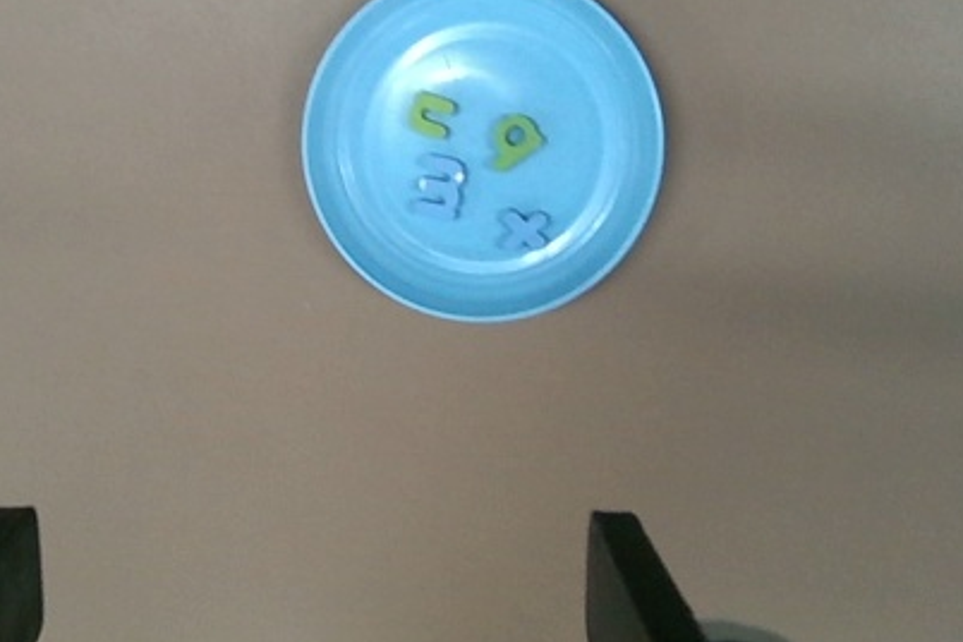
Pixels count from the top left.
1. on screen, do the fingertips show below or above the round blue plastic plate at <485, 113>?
In the photo, the fingertips are below the round blue plastic plate at <485, 113>.
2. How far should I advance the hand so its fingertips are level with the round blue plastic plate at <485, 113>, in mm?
About 378 mm along the axis.
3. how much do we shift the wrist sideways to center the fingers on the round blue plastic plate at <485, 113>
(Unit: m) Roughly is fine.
Something like 0.07 m to the right.
